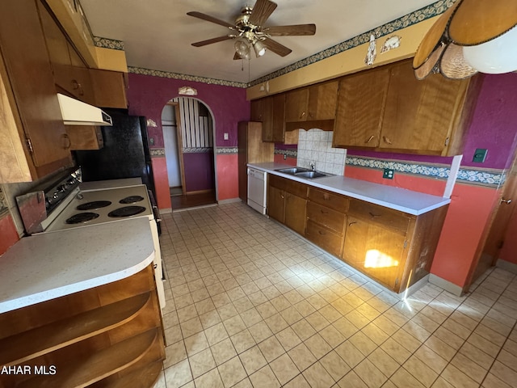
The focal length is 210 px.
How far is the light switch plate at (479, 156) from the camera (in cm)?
173.3
